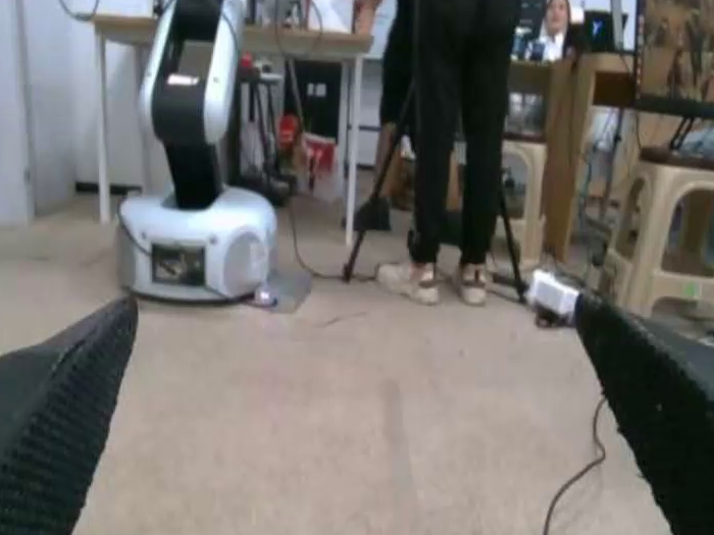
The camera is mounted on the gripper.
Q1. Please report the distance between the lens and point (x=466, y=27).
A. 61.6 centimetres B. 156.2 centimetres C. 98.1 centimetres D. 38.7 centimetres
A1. B.

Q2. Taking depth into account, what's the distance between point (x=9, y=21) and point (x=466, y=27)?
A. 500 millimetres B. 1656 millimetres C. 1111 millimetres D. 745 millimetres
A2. B.

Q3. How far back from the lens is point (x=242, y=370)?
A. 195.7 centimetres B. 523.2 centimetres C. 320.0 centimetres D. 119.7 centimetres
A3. D.

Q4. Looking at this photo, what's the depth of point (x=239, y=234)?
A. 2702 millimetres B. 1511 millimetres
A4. B.

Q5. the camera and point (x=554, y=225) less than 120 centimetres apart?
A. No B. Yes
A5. A.

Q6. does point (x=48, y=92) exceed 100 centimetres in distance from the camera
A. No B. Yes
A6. B.

